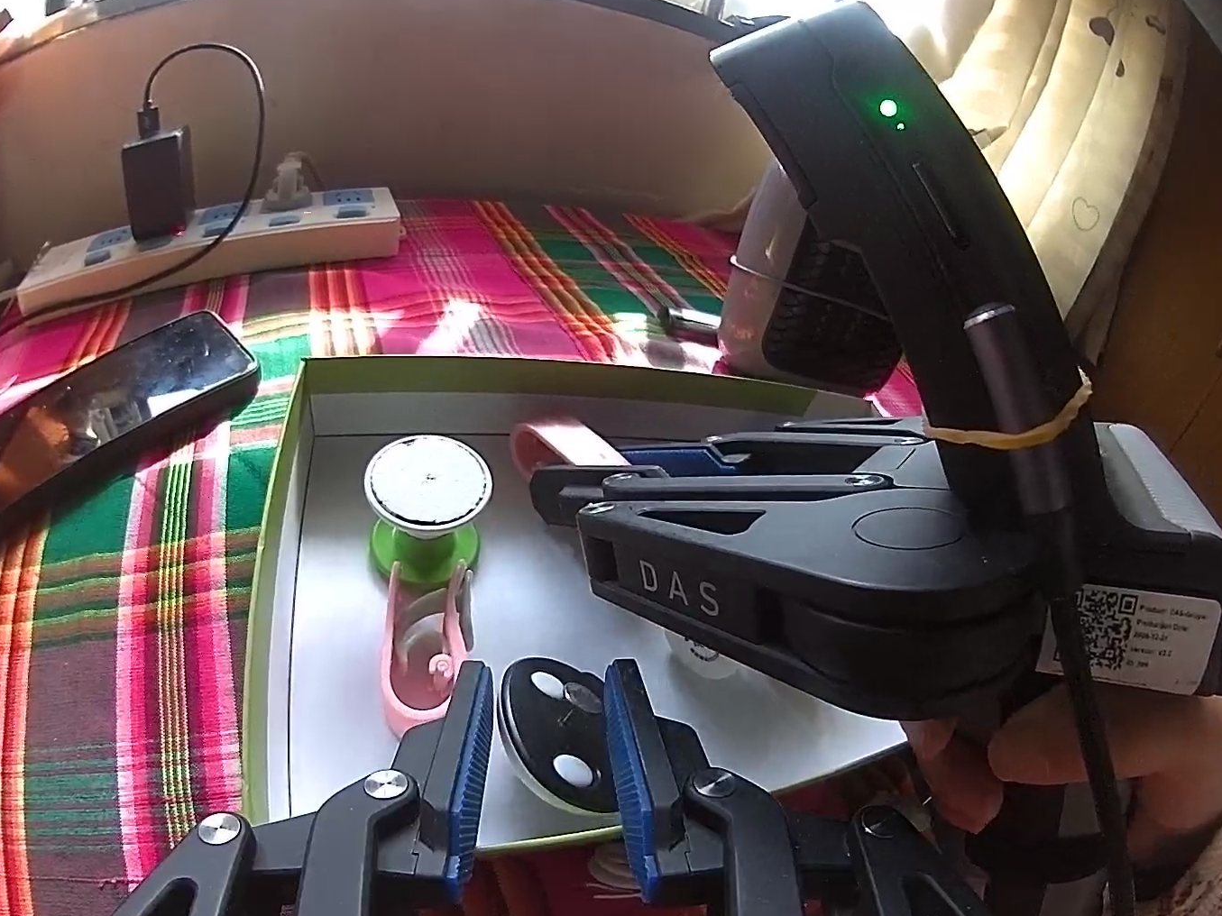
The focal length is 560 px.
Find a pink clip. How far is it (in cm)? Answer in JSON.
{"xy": [422, 662], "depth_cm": 13.2}
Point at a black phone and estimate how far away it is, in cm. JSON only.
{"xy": [187, 372], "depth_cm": 18.7}
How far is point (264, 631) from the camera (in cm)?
11.4
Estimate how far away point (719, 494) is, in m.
0.107
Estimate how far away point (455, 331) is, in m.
0.252
